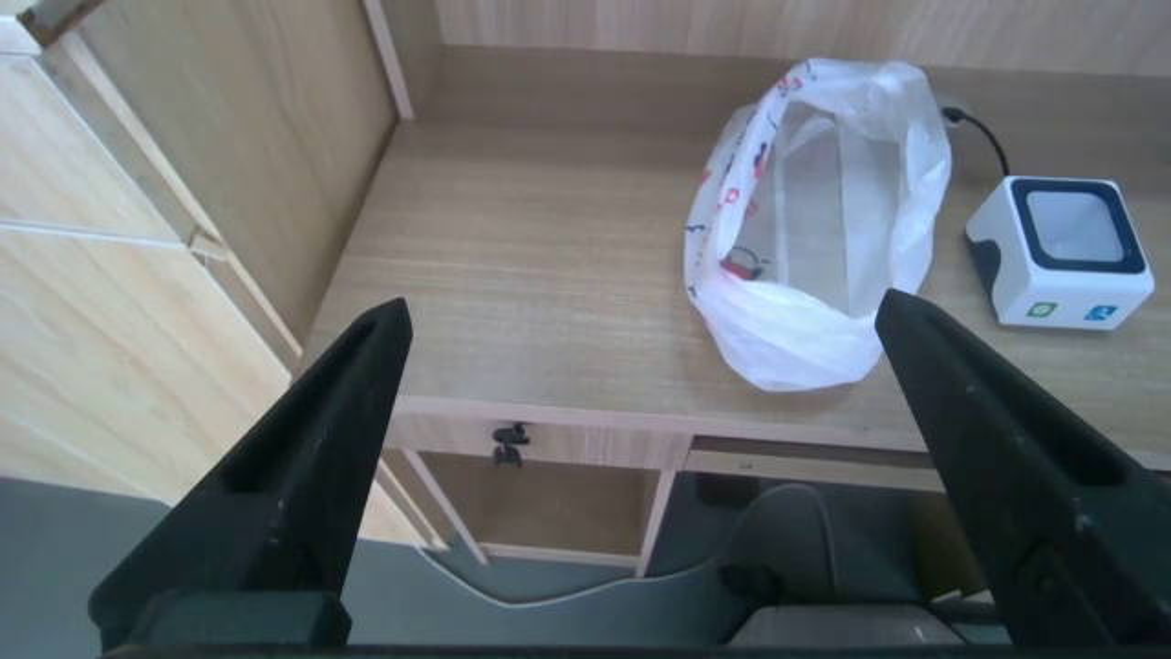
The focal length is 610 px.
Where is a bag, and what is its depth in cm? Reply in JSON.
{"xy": [804, 202], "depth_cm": 57.9}
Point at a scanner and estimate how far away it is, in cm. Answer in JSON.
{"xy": [1060, 248], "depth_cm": 47.6}
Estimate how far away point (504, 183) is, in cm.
59.9
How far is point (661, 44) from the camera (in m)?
0.714
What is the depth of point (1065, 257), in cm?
47.2
